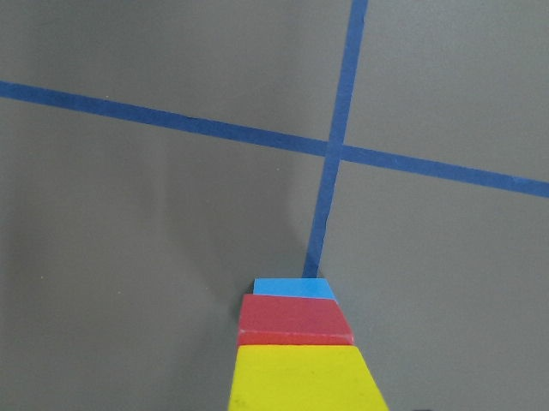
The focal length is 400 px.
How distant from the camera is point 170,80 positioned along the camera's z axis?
0.251 m

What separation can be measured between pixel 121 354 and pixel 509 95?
12.22 inches

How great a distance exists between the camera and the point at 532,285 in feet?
0.899

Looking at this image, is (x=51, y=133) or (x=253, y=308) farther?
(x=51, y=133)

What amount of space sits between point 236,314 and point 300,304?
7.8 centimetres

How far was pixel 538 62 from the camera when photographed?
0.842 ft

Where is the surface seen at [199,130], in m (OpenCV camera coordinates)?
(-0.048, -0.049, 0.255)

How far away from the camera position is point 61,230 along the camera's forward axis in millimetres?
260

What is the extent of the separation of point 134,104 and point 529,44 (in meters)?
0.256

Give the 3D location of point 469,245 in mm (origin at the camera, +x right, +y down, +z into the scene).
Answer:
(132, 26, 269)

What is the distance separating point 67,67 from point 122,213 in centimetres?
9.7

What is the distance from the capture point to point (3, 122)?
0.251 m

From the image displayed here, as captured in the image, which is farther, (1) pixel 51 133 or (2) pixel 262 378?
(1) pixel 51 133

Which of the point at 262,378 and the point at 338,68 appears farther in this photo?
the point at 338,68

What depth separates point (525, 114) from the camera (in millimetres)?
260

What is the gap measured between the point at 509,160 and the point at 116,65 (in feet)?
0.860

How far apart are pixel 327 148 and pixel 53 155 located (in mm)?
176

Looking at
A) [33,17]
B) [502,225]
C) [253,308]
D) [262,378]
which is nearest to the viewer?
[262,378]

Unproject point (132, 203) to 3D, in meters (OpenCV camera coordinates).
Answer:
(-0.092, -0.002, 0.259)

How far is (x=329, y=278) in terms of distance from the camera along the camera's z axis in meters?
0.269

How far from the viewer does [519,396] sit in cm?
28.3

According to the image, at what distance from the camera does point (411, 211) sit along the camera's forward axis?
265 millimetres

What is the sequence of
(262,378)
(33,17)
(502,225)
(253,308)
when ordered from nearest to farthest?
(262,378) → (253,308) → (33,17) → (502,225)
